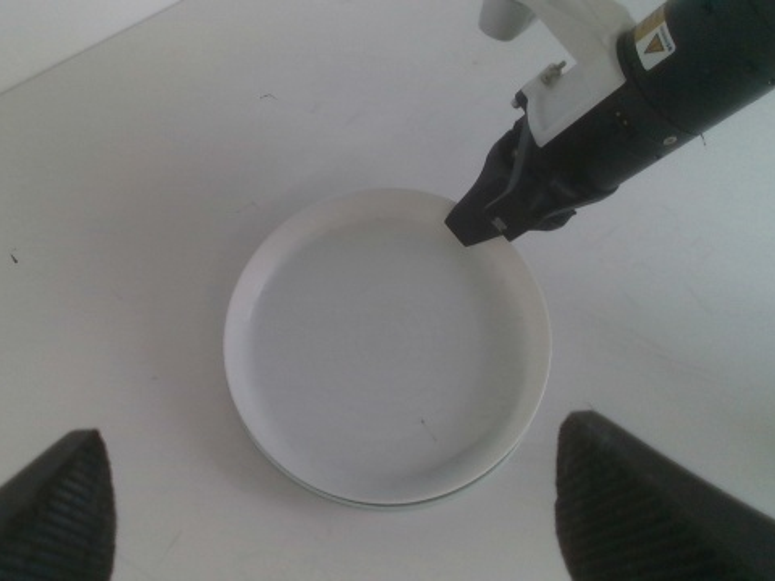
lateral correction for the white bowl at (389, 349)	right
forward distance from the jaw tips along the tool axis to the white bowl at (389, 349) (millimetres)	326
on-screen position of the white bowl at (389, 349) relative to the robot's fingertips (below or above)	above
